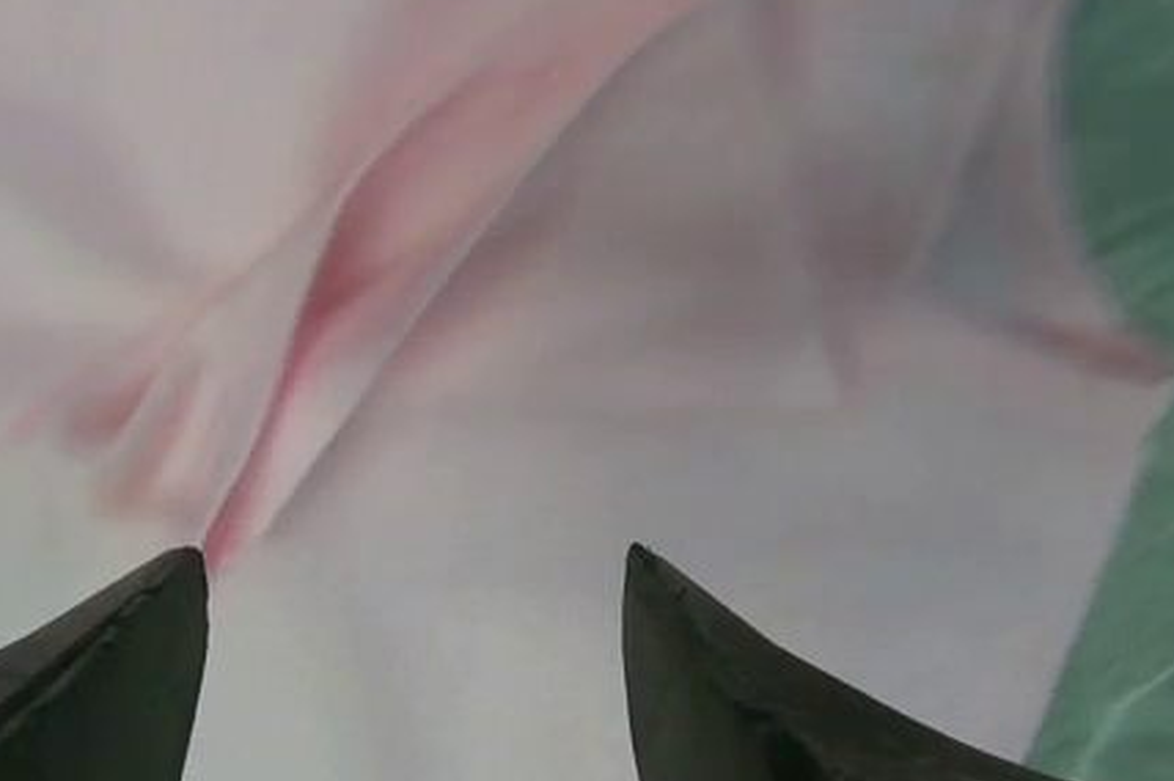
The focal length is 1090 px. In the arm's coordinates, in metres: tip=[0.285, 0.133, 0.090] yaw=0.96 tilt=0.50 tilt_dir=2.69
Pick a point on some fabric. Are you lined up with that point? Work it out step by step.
Fabric: pixel (386, 196)
Spot straight below the gripper: (460, 389)
Error right in the picture: about -0.015 m
Error up in the picture: about 0.040 m
Picture right, in the arm's axes = (cos(yaw), sin(yaw)) = (cos(0.96), sin(0.96)) = (0.574, 0.819)
Picture up, in the arm's axes = (-sin(yaw), cos(yaw)) = (-0.819, 0.574)
Move = error right * picture right + error up * picture up = -0.015 * (0.574, 0.819) + 0.040 * (-0.819, 0.574) = (-0.041, 0.011) m
New position = tip + move = (0.285, 0.133) + (-0.041, 0.011) = (0.244, 0.144) m
Distance to move = sqrt((-0.041)^2 + 0.011^2) = 0.042 m
Lined up (within 0.02 m)? 0.042 >= 0.02, so no
